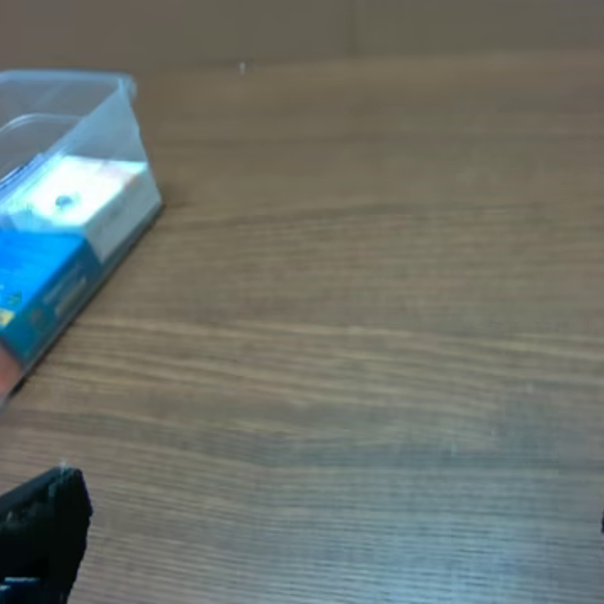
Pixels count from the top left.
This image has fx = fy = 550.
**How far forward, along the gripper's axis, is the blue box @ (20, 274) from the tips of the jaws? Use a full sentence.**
The gripper's remaining advance to be level with the blue box @ (20, 274) is 0.241m.

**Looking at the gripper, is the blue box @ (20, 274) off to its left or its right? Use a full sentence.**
To grasp the blue box @ (20, 274), the jaws have to slide left.

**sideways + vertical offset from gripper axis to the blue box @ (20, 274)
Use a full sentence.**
To line the gripper up with the blue box @ (20, 274) in its own frame, it should move 0.201m to the left and 0.055m down.

